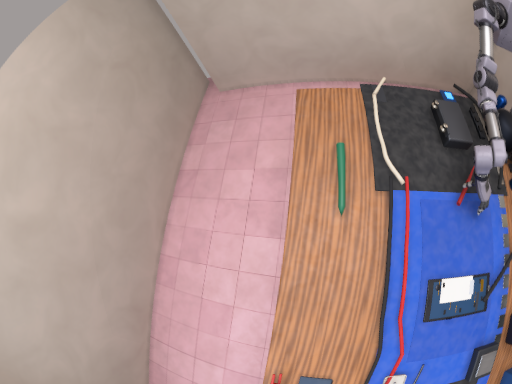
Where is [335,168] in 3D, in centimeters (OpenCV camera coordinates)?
(31.5, -9.3, 79.6)

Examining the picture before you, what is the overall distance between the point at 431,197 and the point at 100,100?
1915 millimetres

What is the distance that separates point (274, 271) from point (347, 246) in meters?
0.86

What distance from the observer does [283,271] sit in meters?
0.72

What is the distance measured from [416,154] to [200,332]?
184.1 centimetres

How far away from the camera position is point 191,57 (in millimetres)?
1988

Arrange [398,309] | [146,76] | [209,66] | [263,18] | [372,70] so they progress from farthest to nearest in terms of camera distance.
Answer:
1. [209,66]
2. [372,70]
3. [146,76]
4. [263,18]
5. [398,309]

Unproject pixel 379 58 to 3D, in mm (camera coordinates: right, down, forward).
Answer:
(1134, -1225, 1441)

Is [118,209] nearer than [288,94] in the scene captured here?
Yes

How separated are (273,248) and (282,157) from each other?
73.8 cm

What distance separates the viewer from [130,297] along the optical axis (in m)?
1.36

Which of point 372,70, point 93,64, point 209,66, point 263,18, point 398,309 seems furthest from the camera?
point 209,66

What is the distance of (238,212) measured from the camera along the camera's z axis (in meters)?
1.67

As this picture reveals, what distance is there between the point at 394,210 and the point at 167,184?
1.79m

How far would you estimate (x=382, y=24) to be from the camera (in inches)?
43.70

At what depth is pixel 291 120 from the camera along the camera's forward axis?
1832mm

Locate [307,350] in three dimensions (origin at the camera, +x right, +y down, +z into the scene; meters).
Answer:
(0.183, 0.562, 0.589)

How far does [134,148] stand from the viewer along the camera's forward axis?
144.7cm

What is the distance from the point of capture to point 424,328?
0.47 m

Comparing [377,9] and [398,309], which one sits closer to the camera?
[398,309]

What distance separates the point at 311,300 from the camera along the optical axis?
2.151 feet

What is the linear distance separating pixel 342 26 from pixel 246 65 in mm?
1006

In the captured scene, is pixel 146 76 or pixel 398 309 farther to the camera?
pixel 146 76
